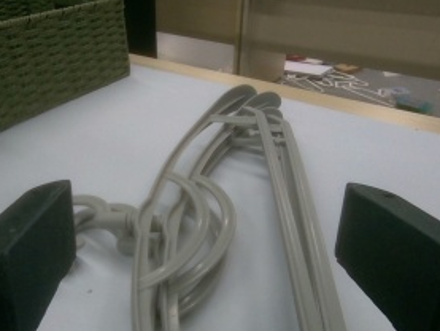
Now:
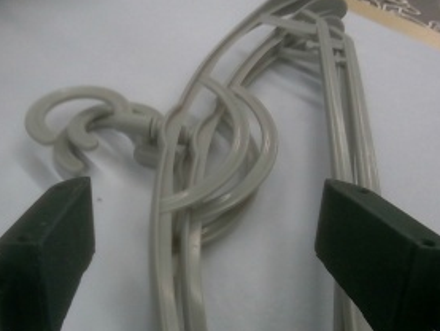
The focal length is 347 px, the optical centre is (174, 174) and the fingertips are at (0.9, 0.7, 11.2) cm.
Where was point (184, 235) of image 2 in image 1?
[162, 308]
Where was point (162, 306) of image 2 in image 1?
out of view
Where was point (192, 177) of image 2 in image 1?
[166, 255]
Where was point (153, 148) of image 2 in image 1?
[131, 238]
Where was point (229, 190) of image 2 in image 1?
[201, 259]
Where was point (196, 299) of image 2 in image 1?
out of view
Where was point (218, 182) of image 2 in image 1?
[187, 256]
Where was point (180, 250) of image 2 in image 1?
[161, 324]
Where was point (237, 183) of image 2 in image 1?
[207, 253]
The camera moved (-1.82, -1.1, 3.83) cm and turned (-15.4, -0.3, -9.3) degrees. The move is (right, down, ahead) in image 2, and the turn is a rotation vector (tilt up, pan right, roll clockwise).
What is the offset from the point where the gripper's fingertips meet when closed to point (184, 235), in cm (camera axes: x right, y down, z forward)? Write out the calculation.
Same point in image 1: (162, 308)
Lens distortion: small
Without the rotation = (162, 308) rotated by (15.4, 0.3, 9.3) degrees = (152, 206)
Parallax in x = 152 − 184 = -32 px
Pixels from centre = 152 − 174 = -22 px
Depth = (focal length × move right − pixels from centre × move ahead) ÷ parallax = (347 × (-1.82) − (-22) × 3.83) ÷ (-32) = (-631.54 − (-84.26)) ÷ (-32) = -547.28 ÷ (-32) = 17.1 cm
Right of the camera = (x − centre x) × depth ÷ focal length = (184 − 174) × 17.1 ÷ 347 = 0.5 cm
Down from the camera = (y − centre y) × depth ÷ focal length = (235 − 174) × 17.1 ÷ 347 = 3.0 cm
Offset = (right, down, depth) − fingertips = (0.5, 3.0, 17.1) − (0.9, 0.7, 11.2) = (-0.4, 2.3, 5.9) cm
Between the fingers? no
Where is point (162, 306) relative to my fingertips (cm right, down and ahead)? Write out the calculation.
Same point in image 1: out of view, so can't triangulate
Depth ≈ 15.9 cm
Right of the camera = (x − centre x) × depth ÷ focal length = (162 − 174) × 15.9 ÷ 347 = -0.5 cm
Down from the camera = (y − centre y) × depth ÷ focal length = (306 − 174) × 15.9 ÷ 347 = 6.0 cm
Offset = (right, down, depth) − fingertips = (-0.5, 6.0, 15.9) − (0.9, 0.7, 11.2) = (-1.4, 5.3, 4.7) cm
Between the fingers? no
